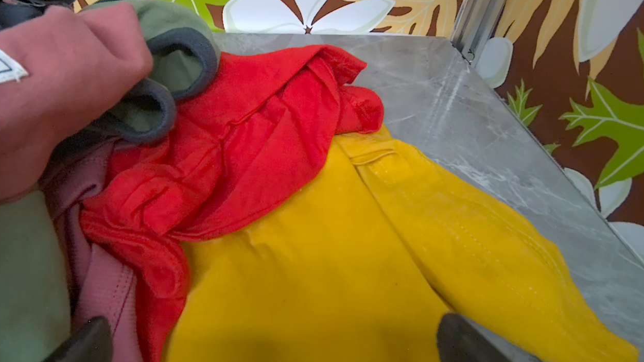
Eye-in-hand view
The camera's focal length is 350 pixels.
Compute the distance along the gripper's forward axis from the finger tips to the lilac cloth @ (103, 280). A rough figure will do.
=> 5 centimetres
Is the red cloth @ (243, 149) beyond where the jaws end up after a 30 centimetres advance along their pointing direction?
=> No
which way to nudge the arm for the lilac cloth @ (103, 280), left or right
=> Left
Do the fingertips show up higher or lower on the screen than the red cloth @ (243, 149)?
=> Lower
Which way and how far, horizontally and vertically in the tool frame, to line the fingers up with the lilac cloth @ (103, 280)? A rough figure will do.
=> Left 7 centimetres; down 3 centimetres
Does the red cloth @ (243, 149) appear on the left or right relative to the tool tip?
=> Left
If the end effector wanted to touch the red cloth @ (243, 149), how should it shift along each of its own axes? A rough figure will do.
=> Left 2 centimetres; down 2 centimetres; forward 14 centimetres
